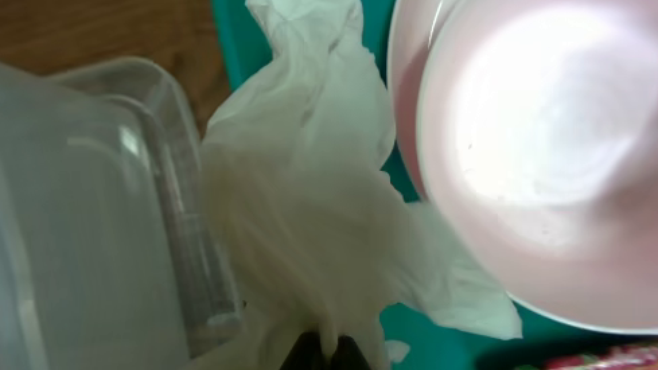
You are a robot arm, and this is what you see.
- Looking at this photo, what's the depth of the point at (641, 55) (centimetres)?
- 16.1 centimeters
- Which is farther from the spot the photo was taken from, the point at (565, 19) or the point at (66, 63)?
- The point at (66, 63)
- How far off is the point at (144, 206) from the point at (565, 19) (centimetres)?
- 18.4 centimeters
